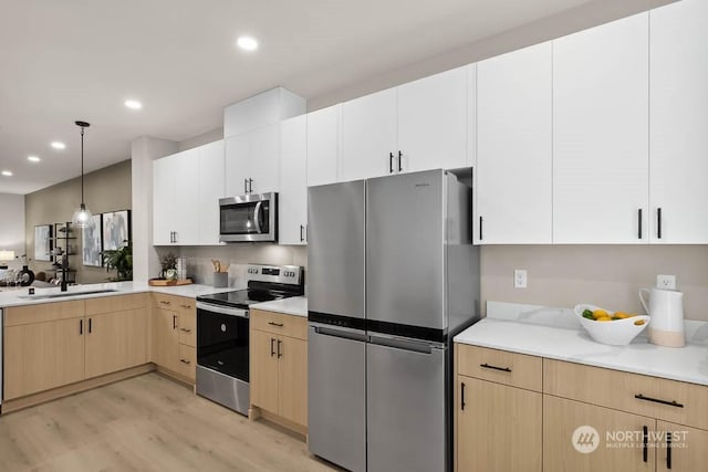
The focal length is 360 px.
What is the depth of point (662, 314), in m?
1.701
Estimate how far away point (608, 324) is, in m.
1.707
